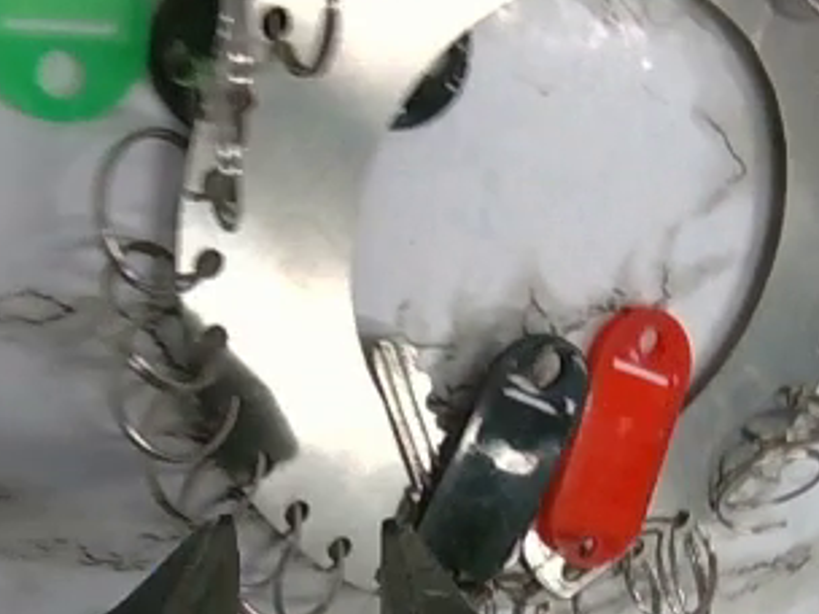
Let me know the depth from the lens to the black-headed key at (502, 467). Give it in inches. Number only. 7.1
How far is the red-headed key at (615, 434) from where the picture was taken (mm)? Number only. 191
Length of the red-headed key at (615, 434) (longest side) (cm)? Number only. 5.0
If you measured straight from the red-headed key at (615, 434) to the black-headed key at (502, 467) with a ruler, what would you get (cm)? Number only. 2.5
